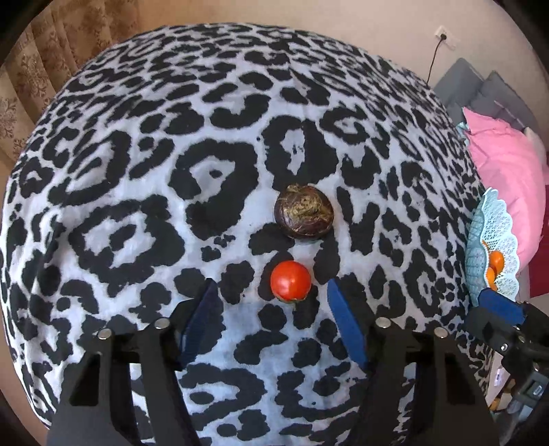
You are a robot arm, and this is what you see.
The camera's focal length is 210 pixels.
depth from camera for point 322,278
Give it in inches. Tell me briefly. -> The depth of point 322,278 is 6.0 inches.
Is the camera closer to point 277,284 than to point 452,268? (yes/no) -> yes
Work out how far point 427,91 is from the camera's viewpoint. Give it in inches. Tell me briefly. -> Seen from the camera, point 427,91 lies at a depth of 11.8 inches.
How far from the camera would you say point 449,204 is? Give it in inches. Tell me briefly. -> The camera is separated from point 449,204 by 8.2 inches.
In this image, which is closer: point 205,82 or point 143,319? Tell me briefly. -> Between point 205,82 and point 143,319, the one closer to the camera is point 143,319.
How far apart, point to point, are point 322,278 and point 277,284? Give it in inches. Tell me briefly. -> The real-world distance between point 322,278 and point 277,284 is approximately 1.7 inches.
